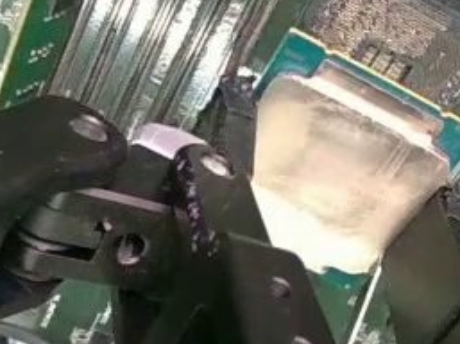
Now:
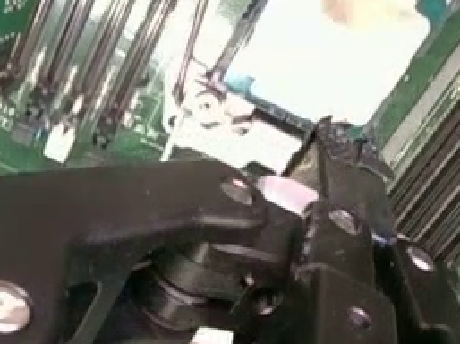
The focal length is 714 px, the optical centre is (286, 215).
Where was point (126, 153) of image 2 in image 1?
hidden
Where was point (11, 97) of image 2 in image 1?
hidden
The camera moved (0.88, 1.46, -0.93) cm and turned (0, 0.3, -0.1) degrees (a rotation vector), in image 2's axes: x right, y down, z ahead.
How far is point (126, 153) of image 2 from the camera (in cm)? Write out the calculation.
Same point in image 1: hidden, so can't triangulate
Depth ≈ 22.7 cm
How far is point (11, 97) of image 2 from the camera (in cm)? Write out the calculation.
Same point in image 1: hidden, so can't triangulate
Depth ≈ 20.5 cm
